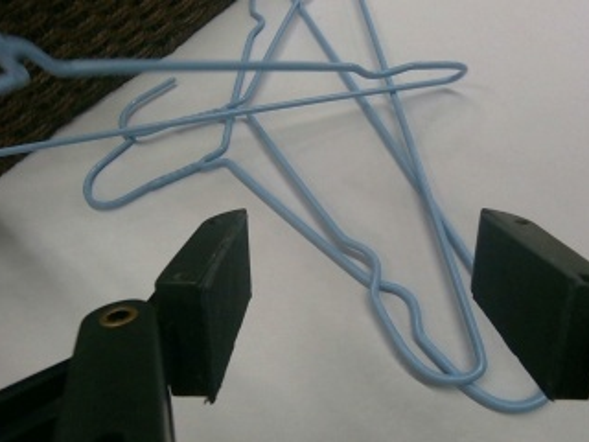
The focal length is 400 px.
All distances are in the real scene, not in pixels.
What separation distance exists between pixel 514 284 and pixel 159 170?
0.25 meters

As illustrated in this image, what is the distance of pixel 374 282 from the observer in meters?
0.20

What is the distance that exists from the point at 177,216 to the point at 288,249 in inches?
3.07

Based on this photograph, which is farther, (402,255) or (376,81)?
(376,81)

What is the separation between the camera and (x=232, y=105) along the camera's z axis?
294 mm

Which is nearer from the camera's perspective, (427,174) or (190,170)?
(427,174)

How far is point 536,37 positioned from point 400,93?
10.2 centimetres

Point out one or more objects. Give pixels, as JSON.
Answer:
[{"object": "hanger", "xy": [415, 319]}]

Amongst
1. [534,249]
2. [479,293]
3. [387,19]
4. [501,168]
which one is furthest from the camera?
[387,19]

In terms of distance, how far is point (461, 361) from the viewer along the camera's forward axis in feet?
0.56

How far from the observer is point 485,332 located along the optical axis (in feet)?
0.57

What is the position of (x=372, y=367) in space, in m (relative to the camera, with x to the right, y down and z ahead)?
(0.036, 0.067, 0.180)

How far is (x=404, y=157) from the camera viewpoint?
23.5 centimetres

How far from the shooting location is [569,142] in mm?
213

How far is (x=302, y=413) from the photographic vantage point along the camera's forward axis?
7.01 inches

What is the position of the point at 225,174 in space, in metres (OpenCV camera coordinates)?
(-0.044, -0.030, 0.264)

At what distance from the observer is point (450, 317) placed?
0.597 ft

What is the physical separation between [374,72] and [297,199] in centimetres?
11.2
